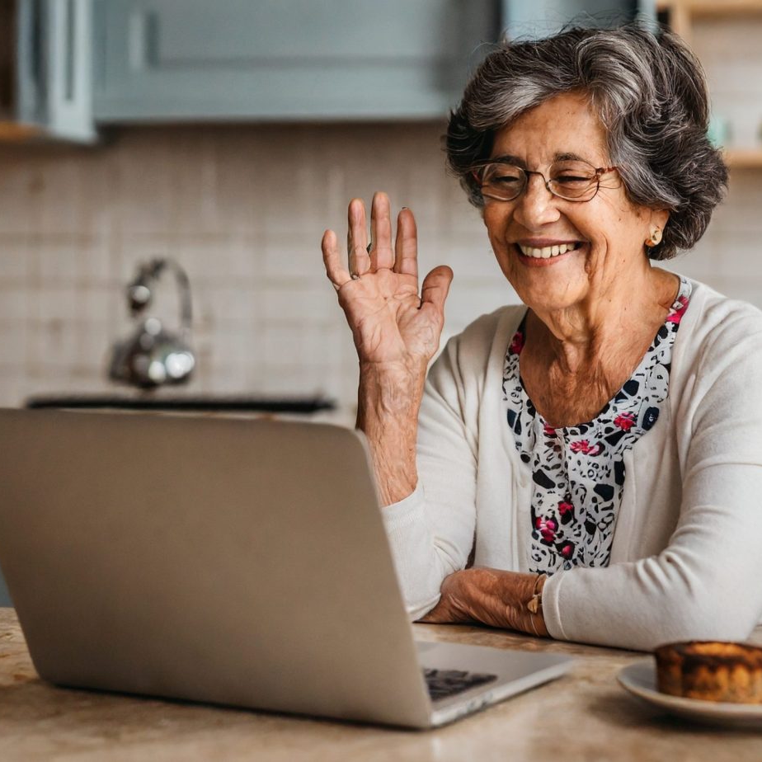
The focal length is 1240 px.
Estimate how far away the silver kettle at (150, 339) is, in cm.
285.0
